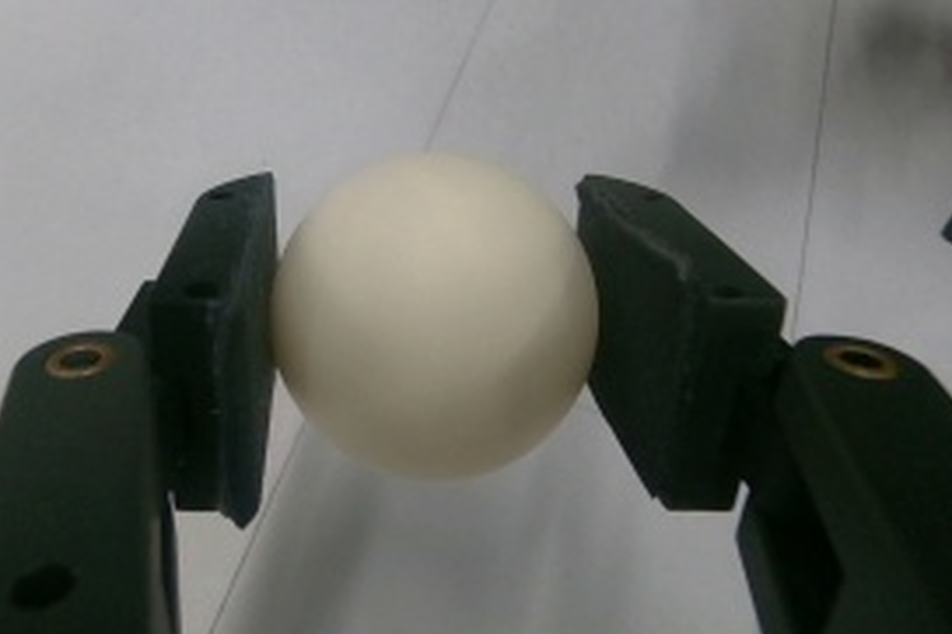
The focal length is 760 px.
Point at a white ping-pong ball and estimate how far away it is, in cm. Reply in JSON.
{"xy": [432, 309], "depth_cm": 9.2}
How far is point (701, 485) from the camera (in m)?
0.088
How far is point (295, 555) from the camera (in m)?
0.135
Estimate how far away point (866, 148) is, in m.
0.203
